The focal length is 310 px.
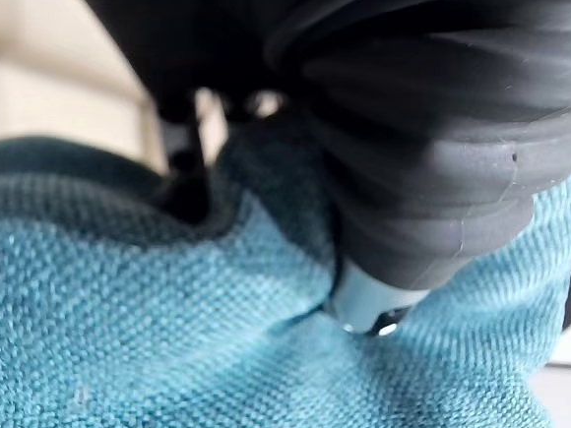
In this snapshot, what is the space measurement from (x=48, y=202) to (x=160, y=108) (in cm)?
4.3

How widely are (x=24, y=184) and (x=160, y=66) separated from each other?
0.148ft

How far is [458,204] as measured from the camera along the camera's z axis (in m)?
0.06

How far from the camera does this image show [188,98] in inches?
3.70

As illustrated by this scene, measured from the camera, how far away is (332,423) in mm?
77

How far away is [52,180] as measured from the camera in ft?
0.23

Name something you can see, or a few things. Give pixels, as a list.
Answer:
- blue cloth (158, 354)

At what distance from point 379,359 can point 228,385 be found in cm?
4.4

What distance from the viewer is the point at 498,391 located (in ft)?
0.28

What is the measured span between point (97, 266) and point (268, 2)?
64 mm

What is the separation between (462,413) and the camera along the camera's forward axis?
8.1 cm

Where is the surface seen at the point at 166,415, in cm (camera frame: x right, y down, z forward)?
(-2.8, 4.7, 6.9)

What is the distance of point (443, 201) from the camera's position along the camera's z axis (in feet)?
0.21

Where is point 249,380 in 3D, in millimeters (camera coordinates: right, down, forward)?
(-9, 42, 75)

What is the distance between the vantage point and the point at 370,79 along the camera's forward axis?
6.2 centimetres

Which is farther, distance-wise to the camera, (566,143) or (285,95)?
(285,95)
